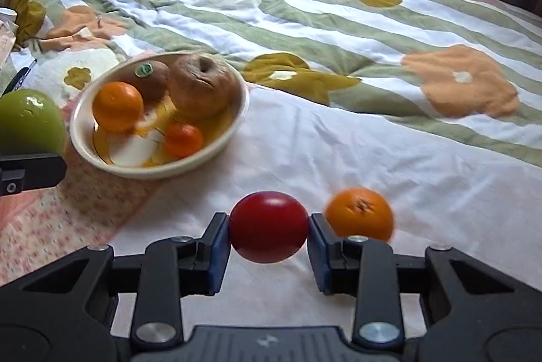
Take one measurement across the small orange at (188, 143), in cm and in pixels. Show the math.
Real size: about 4.0 cm
Edges: (164, 138), (203, 146)
Size in the image = sqrt((203 - 164)^2 + (146 - 138)^2) = 40 px
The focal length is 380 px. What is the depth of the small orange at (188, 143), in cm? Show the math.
Depth = focal length * real size / size in the image = 380 * 4.0 / 40 = 38.0 cm
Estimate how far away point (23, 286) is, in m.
0.067
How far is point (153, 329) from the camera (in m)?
0.059
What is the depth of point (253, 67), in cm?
83.7
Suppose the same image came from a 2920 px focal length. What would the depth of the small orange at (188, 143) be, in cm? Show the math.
Depth = focal length * real size / size in the image = 2920 * 4.0 / 40 = 292.0 cm
